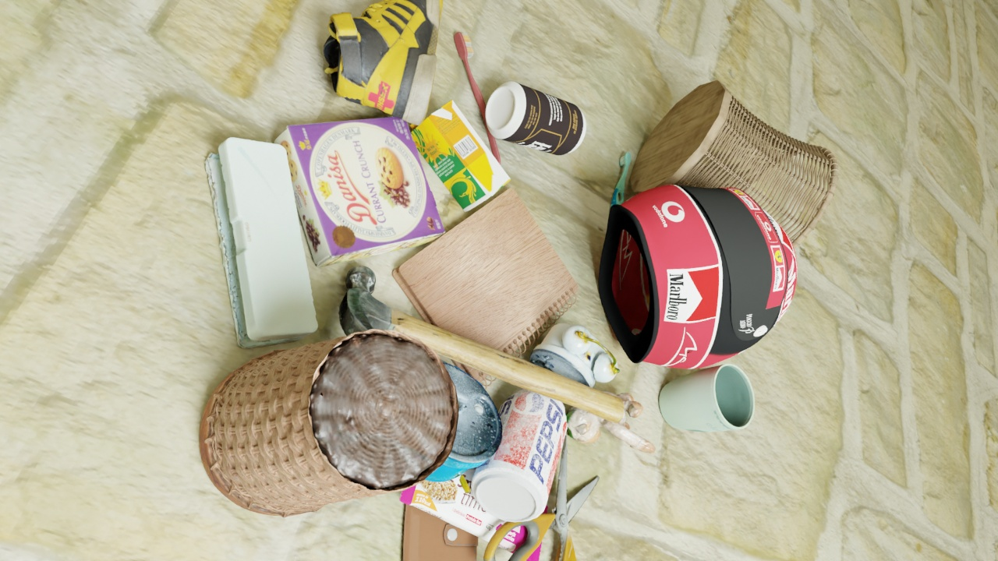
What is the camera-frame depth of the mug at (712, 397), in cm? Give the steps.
Edge pixels: (658, 399), (754, 399)
Real size across the line of sight ≈ 13.0 cm
Size in the image = 754 − 658 = 96 px
Focal length ≈ 720 px
Distance from the camera = focal length × real size / size in the image = 720 × 13.0 / 96 = 97.5 cm
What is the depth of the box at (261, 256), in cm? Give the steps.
Edge pixels: (240, 138), (279, 344)
Real size across the line of sight ≈ 20.2 cm
Size in the image = √((279 − 240)² + (344 − 138)²) = 210 px
Distance from the camera = focal length × real size / size in the image = 720 × 20.2 / 210 = 69.3 cm
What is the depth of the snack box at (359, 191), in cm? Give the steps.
Edge pixels: (338, 121), (380, 254)
Real size across the line of sight ≈ 15.1 cm
Size in the image = √((380 − 338)² + (254 − 121)²) = 139 px
Distance from the camera = focal length × real size / size in the image = 720 × 15.1 / 139 = 78.2 cm
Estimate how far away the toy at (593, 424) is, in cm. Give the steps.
Edge pixels: (568, 431), (653, 445)
Real size across the line of sight ≈ 10.4 cm
Size in the image = √((653 − 568)² + (445 − 431)²) = 86 px
Distance from the camera = focal length × real size / size in the image = 720 × 10.4 / 86 = 87.1 cm
